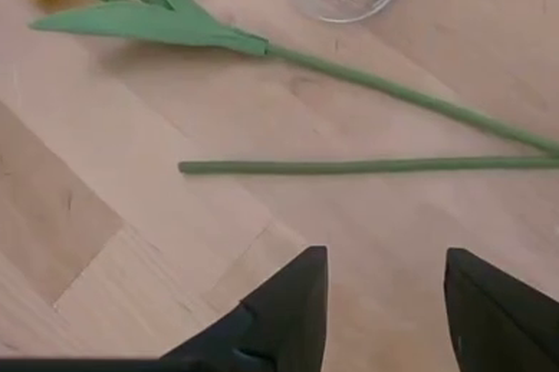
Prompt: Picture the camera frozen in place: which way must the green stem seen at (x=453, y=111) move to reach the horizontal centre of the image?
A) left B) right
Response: A

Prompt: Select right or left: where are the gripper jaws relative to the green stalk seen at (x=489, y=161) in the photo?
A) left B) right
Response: A

